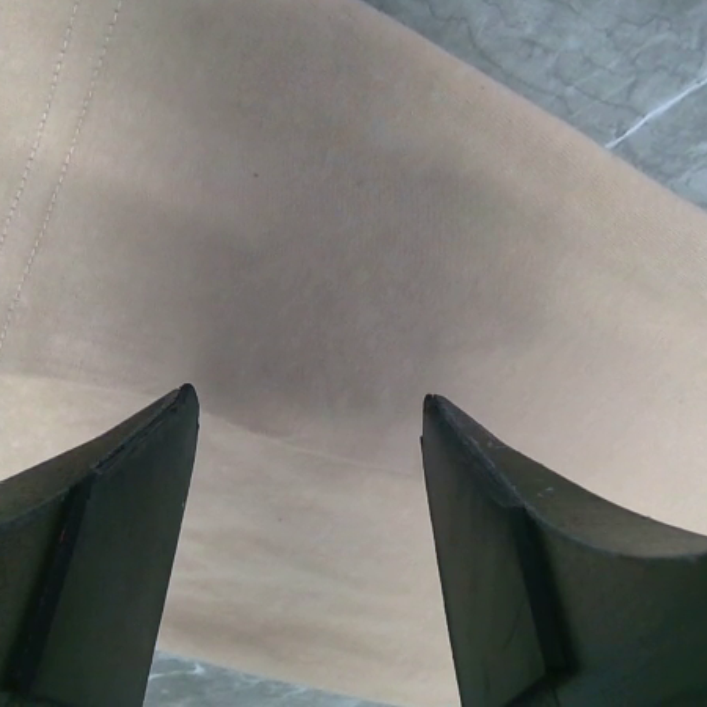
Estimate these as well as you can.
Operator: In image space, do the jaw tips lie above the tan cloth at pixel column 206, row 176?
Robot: No.
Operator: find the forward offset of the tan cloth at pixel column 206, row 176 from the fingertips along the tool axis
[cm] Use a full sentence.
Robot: The gripper's remaining advance to be level with the tan cloth is 3.9 cm.
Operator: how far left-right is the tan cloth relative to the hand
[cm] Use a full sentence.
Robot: Seen from the wrist camera, the tan cloth is offset from the fingertips by 2.4 cm left.
